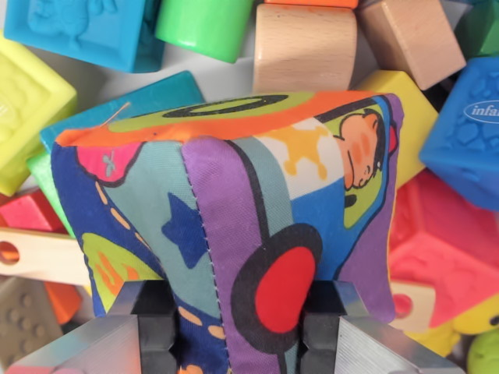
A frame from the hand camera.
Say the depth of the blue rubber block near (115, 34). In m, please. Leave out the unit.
0.166

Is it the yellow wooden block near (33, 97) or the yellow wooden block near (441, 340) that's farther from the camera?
yellow wooden block near (441, 340)

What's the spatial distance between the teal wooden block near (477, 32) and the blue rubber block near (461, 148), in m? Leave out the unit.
0.065

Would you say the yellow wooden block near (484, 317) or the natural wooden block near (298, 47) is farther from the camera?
yellow wooden block

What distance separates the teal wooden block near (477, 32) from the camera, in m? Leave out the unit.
0.190

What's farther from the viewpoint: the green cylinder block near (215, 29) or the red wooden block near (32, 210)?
red wooden block

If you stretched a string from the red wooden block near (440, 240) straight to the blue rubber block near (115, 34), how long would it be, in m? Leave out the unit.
0.167

